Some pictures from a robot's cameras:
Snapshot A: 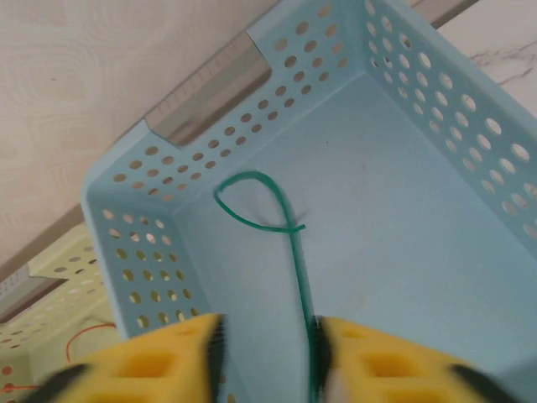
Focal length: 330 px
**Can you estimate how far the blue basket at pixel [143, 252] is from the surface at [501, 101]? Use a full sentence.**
The estimated distance from the blue basket at pixel [143, 252] to the surface at [501, 101] is 20.9 cm.

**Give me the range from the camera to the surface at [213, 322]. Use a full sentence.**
In camera coordinates, the surface at [213, 322] has a depth of 8.3 cm.

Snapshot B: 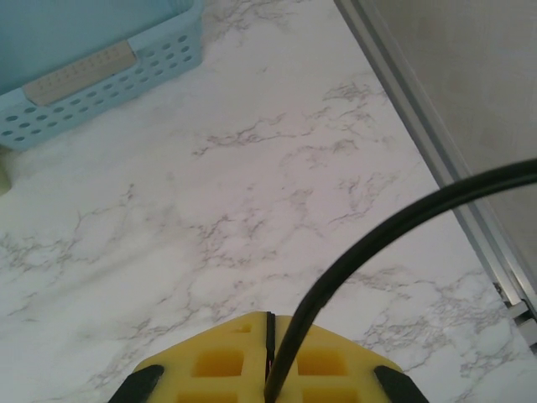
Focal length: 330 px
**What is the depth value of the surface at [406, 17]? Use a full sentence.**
The distance between the lens and the surface at [406, 17] is 34.2 cm.

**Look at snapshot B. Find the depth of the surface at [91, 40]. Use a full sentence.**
Relative to the camera, the surface at [91, 40] sits at a depth of 32.2 cm.

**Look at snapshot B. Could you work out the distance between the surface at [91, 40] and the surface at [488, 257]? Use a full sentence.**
The distance of the surface at [91, 40] from the surface at [488, 257] is about 44.3 cm.

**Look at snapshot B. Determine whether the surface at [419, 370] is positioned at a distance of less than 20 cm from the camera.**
no

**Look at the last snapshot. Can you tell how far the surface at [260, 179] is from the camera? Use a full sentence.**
From where the picture was taken, the surface at [260, 179] is about 31.5 cm away.

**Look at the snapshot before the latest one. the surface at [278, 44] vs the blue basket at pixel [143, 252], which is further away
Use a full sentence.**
Between the surface at [278, 44] and the blue basket at pixel [143, 252], the more distant from the lens is the blue basket at pixel [143, 252].

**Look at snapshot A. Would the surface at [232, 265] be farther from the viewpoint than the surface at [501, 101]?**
yes

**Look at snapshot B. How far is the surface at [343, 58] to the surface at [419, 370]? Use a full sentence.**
The surface at [419, 370] lies at a distance from the surface at [343, 58] of about 30.8 cm.

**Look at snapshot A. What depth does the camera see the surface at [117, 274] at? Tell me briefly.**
The surface at [117, 274] is at a depth of 19.0 cm.

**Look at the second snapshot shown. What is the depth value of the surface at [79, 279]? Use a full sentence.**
The surface at [79, 279] appears at a camera distance of 29.4 cm.

